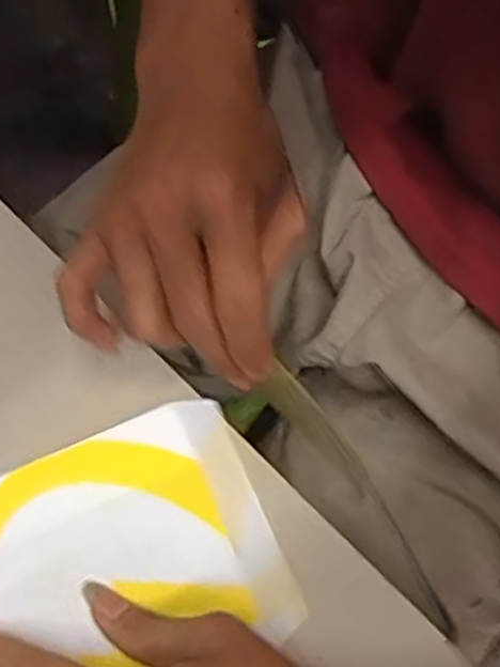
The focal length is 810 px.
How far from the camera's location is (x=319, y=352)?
0.44 m

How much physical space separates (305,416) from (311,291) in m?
0.08

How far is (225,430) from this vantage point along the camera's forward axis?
1.194ft

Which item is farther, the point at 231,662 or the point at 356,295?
the point at 356,295

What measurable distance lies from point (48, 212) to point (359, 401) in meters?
0.22

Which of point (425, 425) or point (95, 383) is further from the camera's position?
point (425, 425)

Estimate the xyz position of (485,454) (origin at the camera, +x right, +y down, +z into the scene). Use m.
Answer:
(0.118, 0.062, 0.431)

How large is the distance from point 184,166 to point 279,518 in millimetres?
160

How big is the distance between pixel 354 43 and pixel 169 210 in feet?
0.71

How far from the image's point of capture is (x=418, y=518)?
0.45 meters

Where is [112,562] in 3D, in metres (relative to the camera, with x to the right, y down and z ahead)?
(-0.059, 0.098, 0.347)

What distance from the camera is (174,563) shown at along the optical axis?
1.147 ft

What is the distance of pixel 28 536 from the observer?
0.35 meters

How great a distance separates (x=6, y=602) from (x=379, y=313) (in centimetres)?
23.2

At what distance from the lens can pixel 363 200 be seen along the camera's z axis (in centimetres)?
46.4

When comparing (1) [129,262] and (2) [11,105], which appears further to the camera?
(2) [11,105]

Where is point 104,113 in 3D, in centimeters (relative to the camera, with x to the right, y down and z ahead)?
(-22.9, -34.3, 125.2)

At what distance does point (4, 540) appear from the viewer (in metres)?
0.34

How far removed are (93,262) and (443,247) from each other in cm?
21.0

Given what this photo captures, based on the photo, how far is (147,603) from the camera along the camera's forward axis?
0.34m

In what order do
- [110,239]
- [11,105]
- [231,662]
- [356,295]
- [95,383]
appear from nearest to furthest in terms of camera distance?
[231,662] → [110,239] → [95,383] → [356,295] → [11,105]

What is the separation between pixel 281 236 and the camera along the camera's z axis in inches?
13.40

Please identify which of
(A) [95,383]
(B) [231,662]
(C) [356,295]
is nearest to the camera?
(B) [231,662]
